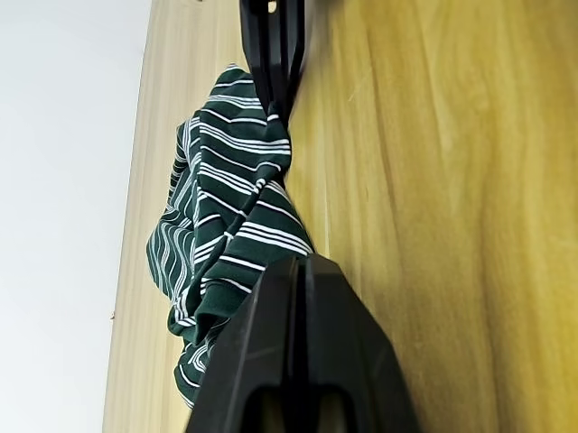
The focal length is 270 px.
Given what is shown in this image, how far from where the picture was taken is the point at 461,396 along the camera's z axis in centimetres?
8.6

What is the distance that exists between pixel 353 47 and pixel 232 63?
174 millimetres

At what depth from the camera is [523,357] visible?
7.6cm

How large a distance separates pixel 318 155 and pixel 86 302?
0.725m

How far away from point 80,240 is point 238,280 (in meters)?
0.703

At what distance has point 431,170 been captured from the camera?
0.104m

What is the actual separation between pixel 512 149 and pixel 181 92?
457 millimetres

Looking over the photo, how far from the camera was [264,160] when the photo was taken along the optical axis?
18.5 centimetres

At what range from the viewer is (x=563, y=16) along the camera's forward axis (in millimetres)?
78

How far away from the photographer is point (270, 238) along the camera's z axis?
0.138 meters

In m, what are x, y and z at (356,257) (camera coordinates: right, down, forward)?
(0.029, 0.010, 0.125)

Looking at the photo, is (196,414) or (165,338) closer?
(196,414)

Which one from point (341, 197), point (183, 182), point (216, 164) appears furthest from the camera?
point (183, 182)

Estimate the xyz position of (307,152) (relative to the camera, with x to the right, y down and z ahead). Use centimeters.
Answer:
(0.8, -4.9, 16.3)

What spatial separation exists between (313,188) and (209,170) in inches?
3.41

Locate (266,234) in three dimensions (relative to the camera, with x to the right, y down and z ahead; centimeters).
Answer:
(-1.4, 0.0, 14.0)

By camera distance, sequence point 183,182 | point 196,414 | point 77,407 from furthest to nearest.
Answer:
1. point 77,407
2. point 183,182
3. point 196,414

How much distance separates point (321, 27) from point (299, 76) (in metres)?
0.029

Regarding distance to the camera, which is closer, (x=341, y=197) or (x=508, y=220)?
(x=508, y=220)

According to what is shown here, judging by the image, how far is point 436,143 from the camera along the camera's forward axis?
0.104 m

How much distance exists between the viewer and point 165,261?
0.288m

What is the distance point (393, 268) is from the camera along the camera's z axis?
110 mm

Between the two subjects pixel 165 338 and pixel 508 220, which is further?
pixel 165 338
